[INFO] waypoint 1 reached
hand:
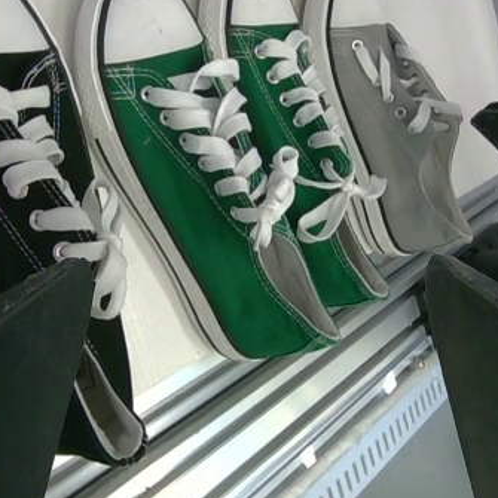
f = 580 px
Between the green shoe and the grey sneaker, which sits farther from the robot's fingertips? The grey sneaker.
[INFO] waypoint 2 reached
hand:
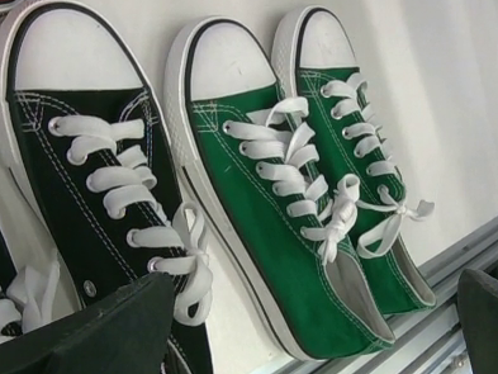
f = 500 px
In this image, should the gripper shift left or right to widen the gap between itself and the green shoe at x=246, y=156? Right.
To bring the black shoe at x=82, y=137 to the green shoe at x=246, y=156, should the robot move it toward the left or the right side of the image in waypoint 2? Right.
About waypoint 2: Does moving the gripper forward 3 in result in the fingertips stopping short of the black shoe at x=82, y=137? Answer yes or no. Yes.
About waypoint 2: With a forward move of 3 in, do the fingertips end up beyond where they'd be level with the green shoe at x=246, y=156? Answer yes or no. No.
